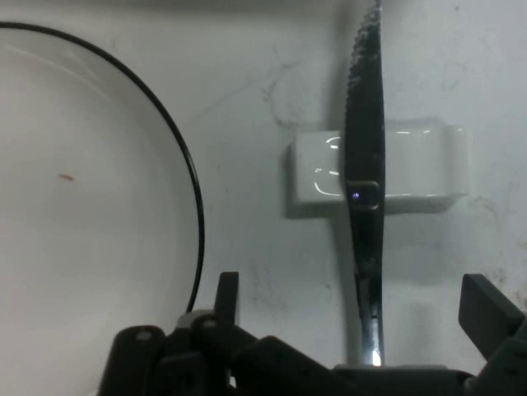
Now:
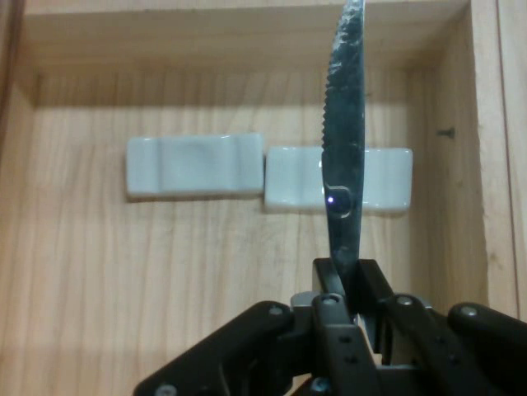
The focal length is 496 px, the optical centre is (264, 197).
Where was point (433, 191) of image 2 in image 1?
out of view
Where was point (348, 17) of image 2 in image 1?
moved
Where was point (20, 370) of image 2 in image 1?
out of view
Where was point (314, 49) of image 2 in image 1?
out of view
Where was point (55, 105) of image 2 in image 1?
out of view
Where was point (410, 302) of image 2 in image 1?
on the gripper
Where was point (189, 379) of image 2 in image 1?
on the gripper
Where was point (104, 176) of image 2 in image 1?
out of view
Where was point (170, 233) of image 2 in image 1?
out of view
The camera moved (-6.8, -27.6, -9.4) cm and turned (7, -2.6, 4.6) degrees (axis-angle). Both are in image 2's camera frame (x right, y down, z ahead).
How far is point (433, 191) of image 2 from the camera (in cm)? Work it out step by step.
Same point in image 1: out of view, so can't triangulate
Depth by eye ≈ 37.6 cm
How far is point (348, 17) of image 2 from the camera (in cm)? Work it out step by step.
Same point in image 1: it moved, so can't triangulate
Depth by eye ≈ 17.1 cm
